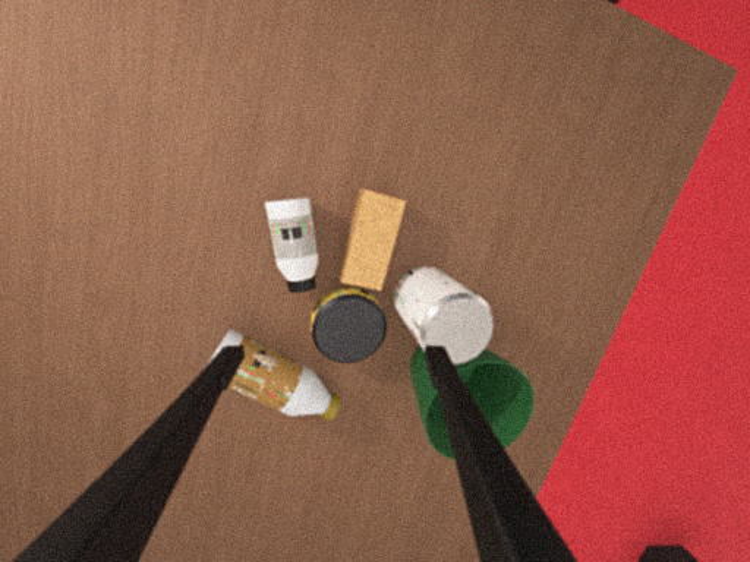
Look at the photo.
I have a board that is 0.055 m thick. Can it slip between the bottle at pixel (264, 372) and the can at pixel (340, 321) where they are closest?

No

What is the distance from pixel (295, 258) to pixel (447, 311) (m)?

0.155

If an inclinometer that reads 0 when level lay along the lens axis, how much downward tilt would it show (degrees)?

70

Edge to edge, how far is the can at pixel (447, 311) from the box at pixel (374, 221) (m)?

0.025

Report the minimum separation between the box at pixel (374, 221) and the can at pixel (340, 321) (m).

0.010

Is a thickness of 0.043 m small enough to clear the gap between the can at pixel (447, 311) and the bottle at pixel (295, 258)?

Yes

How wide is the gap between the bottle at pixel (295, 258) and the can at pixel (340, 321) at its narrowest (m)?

0.019

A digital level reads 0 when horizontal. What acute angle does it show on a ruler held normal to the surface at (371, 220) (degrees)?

90

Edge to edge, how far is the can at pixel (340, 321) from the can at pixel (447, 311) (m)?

0.018

